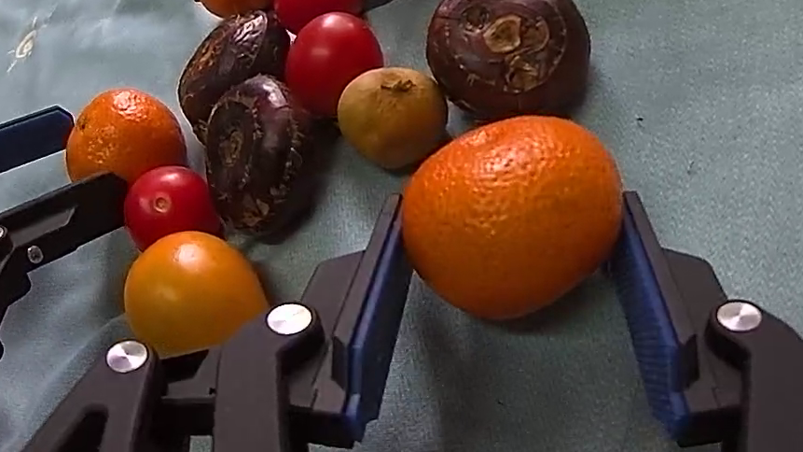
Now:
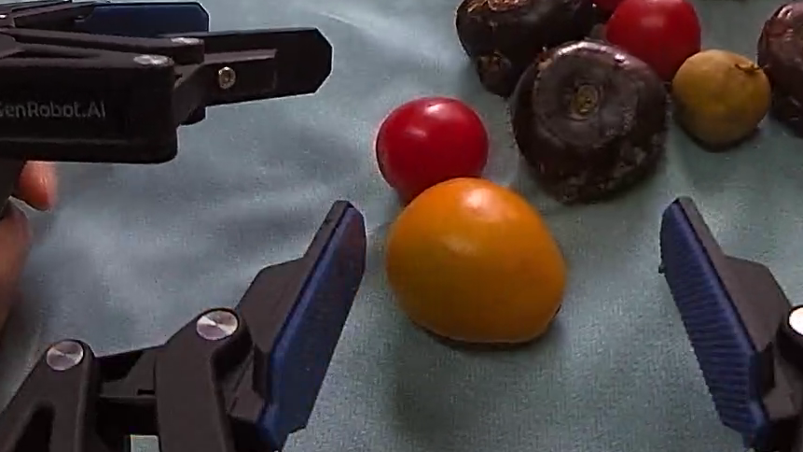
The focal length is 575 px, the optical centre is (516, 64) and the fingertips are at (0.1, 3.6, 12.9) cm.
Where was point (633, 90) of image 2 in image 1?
[253, 141]
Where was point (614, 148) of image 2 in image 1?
[238, 201]
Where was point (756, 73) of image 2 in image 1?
[410, 86]
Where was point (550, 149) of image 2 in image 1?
[217, 202]
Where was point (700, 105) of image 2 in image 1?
[357, 136]
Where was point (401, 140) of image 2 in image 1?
[137, 212]
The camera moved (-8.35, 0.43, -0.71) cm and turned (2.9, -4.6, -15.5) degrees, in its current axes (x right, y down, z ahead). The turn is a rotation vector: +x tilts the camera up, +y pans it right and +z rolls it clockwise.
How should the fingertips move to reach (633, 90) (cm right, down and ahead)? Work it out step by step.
Same point in image 1: (253, 141)
Lens distortion: large, but it mostly cancels out here
Without the rotation = (253, 141) rotated by (-2.9, 4.6, 15.5) degrees = (291, 102)
Parallax in x = 291 - 633 = -342 px
Pixels from centre = 291 - 516 = -225 px
Depth = (focal length * move right - pixels from centre * move ahead) / parallax = (575 * (-8.35) - (-225) * (-0.71)) / (-342) = (-4801.25 - 159.75) / (-342) = -4961 / (-342) = 14.5 cm
Right of the camera = (x - centre x) * depth / focal length = (633 - 516) * 14.5 / 575 = 3.0 cm
Down from the camera = (y - centre y) * depth / focal length = (90 - 64) * 14.5 / 575 = 0.7 cm
From the fingertips = (right, down, depth) - fingertips = (3.0, 0.7, 14.5) - (0.1, 3.6, 12.9) = (2.9, -2.9, 1.6) cm
Between the fingers? no
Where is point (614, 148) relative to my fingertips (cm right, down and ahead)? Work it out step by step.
Same point in image 1: (238, 201)
Lens distortion: large, but it mostly cancels out here
Without the rotation = (238, 201) rotated by (-2.9, 4.6, 15.5) degrees = (261, 155)
Parallax in x = 261 - 614 = -353 px
Pixels from centre = 261 - 516 = -255 px
Depth = (focal length * move right - pixels from centre * move ahead) / parallax = (575 * (-8.35) - (-255) * (-0.71)) / (-353) = (-4801.25 - 181.05) / (-353) = -4982.3 / (-353) = 14.1 cm
Right of the camera = (x - centre x) * depth / focal length = (614 - 516) * 14.1 / 575 = 2.4 cm
Down from the camera = (y - centre y) * depth / focal length = (148 - 64) * 14.1 / 575 = 2.1 cm
From the fingertips = (right, down, depth) - fingertips = (2.4, 2.1, 14.1) - (0.1, 3.6, 12.9) = (2.3, -1.5, 1.2) cm
Between the fingers? no
